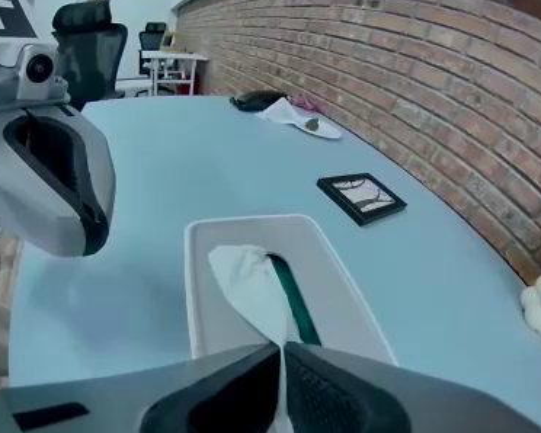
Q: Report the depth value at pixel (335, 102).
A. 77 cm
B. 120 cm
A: A.
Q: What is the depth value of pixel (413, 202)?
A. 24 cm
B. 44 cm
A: B.
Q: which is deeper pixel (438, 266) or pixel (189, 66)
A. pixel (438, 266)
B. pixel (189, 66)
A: B.
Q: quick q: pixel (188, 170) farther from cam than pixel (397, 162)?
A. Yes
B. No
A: B.
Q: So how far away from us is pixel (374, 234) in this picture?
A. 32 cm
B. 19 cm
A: A.
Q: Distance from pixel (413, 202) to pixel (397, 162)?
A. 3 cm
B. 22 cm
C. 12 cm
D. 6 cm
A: B.
